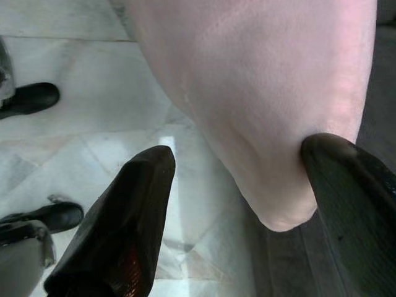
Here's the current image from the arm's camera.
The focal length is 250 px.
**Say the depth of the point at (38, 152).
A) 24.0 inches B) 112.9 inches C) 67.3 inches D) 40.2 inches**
A) 24.0 inches

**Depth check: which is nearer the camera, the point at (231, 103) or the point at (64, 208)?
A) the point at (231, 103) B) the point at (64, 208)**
A) the point at (231, 103)

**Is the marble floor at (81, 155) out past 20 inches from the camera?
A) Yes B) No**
A) Yes

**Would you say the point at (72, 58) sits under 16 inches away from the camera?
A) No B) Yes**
A) No

